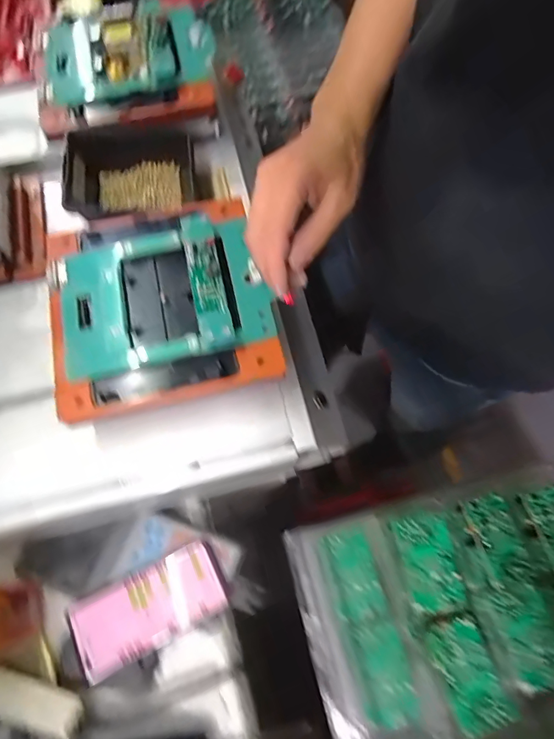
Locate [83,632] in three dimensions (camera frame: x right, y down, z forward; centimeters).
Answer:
(-20.1, 27.3, 45.6)

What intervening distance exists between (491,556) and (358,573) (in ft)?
0.51

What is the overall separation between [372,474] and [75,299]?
952 mm

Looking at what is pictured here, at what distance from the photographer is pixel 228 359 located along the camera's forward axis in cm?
39.1

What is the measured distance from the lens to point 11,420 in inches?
16.83

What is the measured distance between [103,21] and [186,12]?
107 millimetres

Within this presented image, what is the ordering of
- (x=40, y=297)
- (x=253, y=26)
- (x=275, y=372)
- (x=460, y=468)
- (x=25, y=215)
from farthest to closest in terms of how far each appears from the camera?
(x=460, y=468), (x=253, y=26), (x=25, y=215), (x=40, y=297), (x=275, y=372)

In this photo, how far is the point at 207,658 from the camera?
0.49 metres

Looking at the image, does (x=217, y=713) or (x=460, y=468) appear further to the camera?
(x=460, y=468)

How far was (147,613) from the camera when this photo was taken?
47.3 centimetres

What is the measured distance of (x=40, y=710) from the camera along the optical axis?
1.429 ft

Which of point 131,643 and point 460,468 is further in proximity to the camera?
point 460,468

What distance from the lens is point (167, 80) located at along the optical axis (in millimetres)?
498

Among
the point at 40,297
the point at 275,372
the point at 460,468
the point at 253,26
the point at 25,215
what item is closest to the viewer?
the point at 275,372

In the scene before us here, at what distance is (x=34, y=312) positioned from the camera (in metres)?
0.45

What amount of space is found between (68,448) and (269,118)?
83.3cm

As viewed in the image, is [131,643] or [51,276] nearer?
[51,276]

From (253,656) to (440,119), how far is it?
2.788ft

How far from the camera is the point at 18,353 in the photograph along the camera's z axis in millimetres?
447

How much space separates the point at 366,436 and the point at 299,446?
2.713ft

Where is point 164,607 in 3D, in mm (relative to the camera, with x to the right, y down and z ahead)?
(-123, 258, 477)

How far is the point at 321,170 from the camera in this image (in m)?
0.32

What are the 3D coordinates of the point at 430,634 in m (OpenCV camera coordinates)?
(0.170, 0.295, 0.488)
